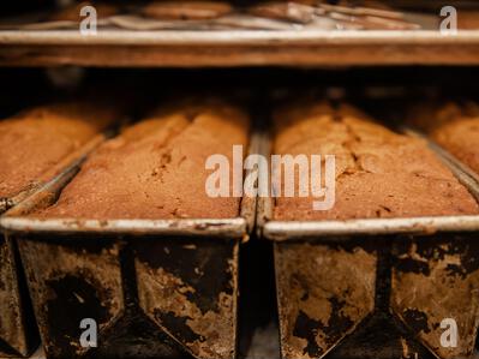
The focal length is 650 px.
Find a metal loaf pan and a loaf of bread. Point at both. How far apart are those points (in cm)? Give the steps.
Metal loaf pan: at (384, 281), depth ≈ 30.8 cm
Loaf of bread: at (157, 167), depth ≈ 35.3 cm
Offset in the image plane ≈ 12.9 cm
Depth offset = 35.3 - 30.8 = 4.5 cm
Distance = √(offset in the image plane² + depth offset²) = √(12.9² + 4.5²) = 13.7 cm
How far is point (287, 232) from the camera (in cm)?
29.5
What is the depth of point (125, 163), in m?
0.35
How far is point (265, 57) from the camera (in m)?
0.39
